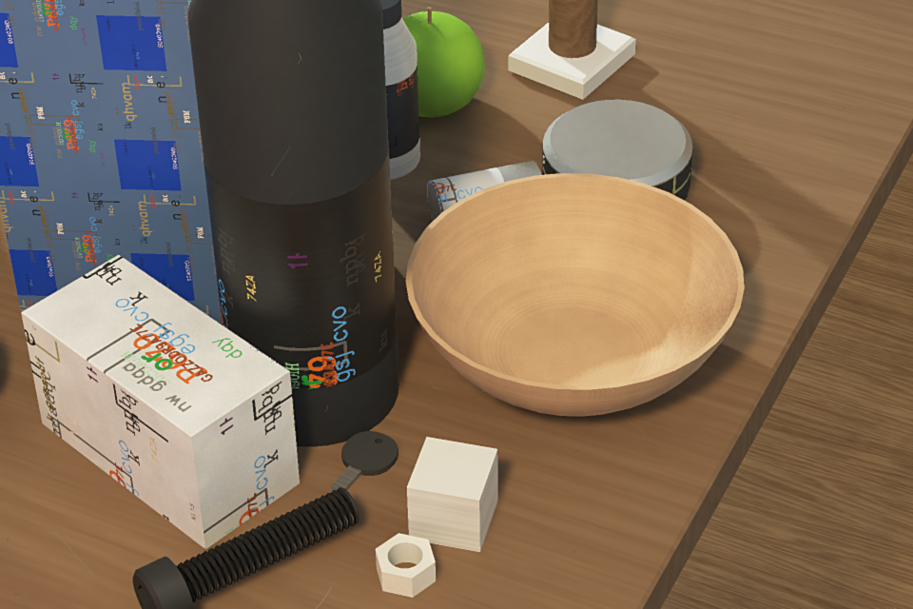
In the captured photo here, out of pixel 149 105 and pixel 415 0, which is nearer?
pixel 149 105

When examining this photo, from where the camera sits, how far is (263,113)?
0.985 meters

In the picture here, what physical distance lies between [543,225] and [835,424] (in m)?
1.268

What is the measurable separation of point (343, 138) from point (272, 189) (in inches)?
1.63

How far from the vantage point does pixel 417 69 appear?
4.239 feet

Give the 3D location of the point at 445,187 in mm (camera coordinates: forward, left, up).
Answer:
(1225, 6, 65)

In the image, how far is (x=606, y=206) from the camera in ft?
3.922

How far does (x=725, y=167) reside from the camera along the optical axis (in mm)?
1289

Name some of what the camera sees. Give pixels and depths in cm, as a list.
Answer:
- bolt (242,553): 103.3 cm
- can (621,145): 124.9 cm

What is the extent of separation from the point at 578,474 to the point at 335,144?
0.716 feet

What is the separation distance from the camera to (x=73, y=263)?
116.9cm

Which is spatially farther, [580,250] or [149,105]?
[580,250]

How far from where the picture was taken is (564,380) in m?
1.146

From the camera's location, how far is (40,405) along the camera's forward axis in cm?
112.3

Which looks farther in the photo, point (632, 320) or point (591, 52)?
point (591, 52)

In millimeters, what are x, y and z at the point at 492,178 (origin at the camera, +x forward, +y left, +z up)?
(1231, -20, 70)

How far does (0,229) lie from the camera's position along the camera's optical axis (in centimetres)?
125.6

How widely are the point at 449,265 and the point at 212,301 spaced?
128 mm
